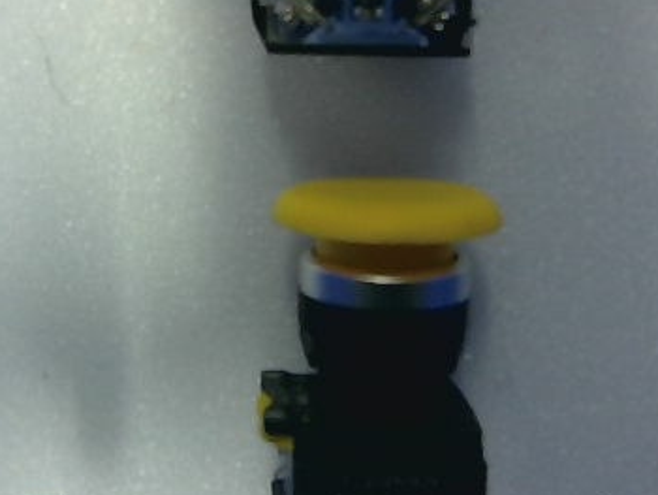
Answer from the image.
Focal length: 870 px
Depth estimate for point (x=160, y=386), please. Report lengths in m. 0.177 m
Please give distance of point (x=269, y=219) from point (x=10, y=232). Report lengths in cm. 5.1 cm
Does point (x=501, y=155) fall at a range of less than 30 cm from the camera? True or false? true
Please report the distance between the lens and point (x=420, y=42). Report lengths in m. 0.139 m
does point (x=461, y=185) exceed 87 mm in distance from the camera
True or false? true
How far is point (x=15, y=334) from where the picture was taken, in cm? 17.2 cm
